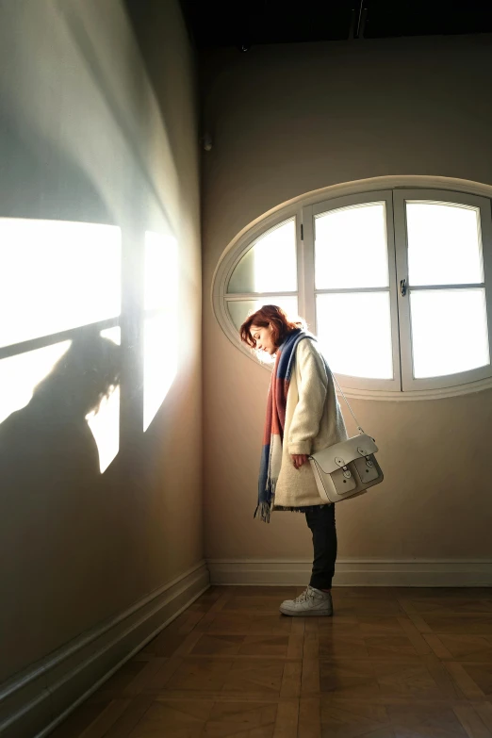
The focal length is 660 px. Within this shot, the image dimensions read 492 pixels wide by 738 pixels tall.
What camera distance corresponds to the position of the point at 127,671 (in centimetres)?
201

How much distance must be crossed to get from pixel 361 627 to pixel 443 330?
1.81 m

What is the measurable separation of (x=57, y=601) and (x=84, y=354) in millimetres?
684

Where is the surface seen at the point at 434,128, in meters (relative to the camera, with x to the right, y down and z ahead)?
(1.08, -1.38, 3.79)

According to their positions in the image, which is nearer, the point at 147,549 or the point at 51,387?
the point at 51,387

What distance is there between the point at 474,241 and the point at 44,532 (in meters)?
3.04

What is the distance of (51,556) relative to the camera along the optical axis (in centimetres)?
167

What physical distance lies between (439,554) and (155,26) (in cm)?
293

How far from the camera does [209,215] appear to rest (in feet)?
12.7

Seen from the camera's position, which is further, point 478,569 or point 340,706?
point 478,569

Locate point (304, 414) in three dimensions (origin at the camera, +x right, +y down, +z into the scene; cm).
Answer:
(25, 19, 279)

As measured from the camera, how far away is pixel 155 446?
271 centimetres

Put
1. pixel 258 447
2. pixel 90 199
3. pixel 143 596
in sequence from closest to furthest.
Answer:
pixel 90 199, pixel 143 596, pixel 258 447

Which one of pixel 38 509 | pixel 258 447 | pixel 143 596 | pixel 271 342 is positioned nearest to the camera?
pixel 38 509

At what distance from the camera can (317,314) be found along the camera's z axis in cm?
378

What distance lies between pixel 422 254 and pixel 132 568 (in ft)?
8.02

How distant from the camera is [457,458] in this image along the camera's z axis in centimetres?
353

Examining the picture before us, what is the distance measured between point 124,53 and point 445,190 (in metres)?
2.09

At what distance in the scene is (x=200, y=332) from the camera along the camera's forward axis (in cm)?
374

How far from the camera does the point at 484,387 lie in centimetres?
357

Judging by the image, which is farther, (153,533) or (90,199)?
(153,533)

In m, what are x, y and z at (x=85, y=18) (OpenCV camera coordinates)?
(-0.50, -1.09, 2.05)

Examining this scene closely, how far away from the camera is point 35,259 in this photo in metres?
1.65
